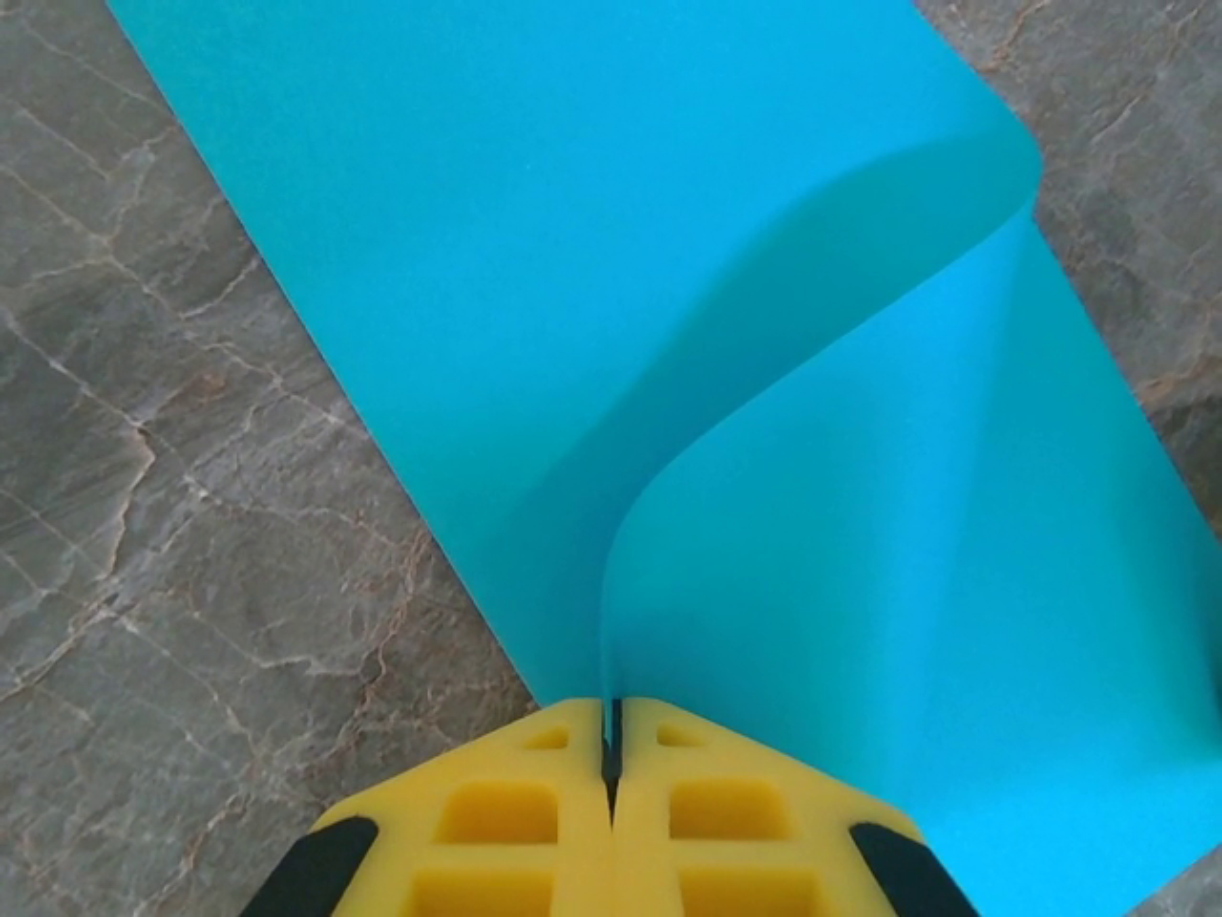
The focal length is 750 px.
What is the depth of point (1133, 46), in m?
0.11
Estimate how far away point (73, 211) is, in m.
0.09
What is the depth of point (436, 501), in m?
0.10
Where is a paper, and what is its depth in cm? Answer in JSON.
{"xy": [694, 310], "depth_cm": 10.1}
